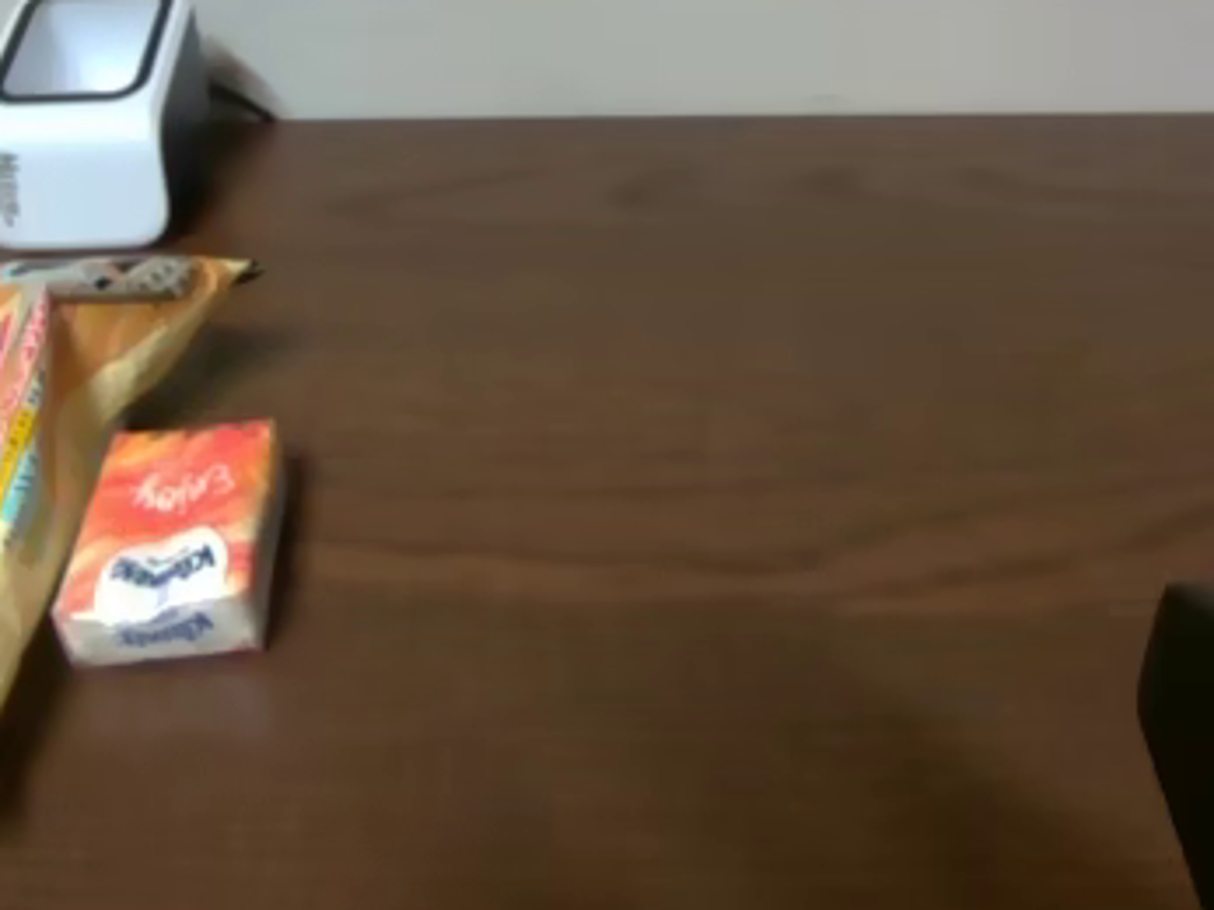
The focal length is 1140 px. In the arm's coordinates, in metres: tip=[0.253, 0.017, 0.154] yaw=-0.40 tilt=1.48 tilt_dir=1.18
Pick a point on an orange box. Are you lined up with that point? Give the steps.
Orange box: pixel (169, 544)
Going straight down, the gripper lands: below the image
Error right in the image ≈ -0.106 m
Error up in the image ≈ 0.166 m
Image right, in the arm's axes = (cos(yaw), sin(yaw)) = (cos(-0.40), sin(-0.40)) = (0.921, -0.389)
Image up, in the arm's axes = (-sin(yaw), cos(yaw)) = (0.389, 0.921)
Move = error right × image right + error up × image up = -0.106 × (0.921, -0.389) + 0.166 × (0.389, 0.921) = (-0.033, 0.194) m
New position = tip + move = (0.253, 0.017) + (-0.033, 0.194) = (0.220, 0.211) m
Length of the move = √((-0.033)² + 0.194²) = 0.197 m
Lined up (within 0.02 m)? 0.197 ≥ 0.02, so no
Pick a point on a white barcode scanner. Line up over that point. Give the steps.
White barcode scanner: pixel (78, 110)
Going straight down, the gripper lands: below the image
Error right in the image ≈ -0.203 m
Error up in the image ≈ 0.392 m
Image right, in the arm's axes = (cos(yaw), sin(yaw)) = (cos(-0.40), sin(-0.40)) = (0.921, -0.389)
Image up, in the arm's axes = (-sin(yaw), cos(yaw)) = (0.389, 0.921)
Move = error right × image right + error up × image up = -0.203 × (0.921, -0.389) + 0.392 × (0.389, 0.921) = (-0.034, 0.440) m
New position = tip + move = (0.253, 0.017) + (-0.034, 0.440) = (0.219, 0.457) m
Length of the move = √((-0.034)² + 0.440²) = 0.441 m
Lined up to begin with (within 0.02 m)? 0.441 ≥ 0.02, so no
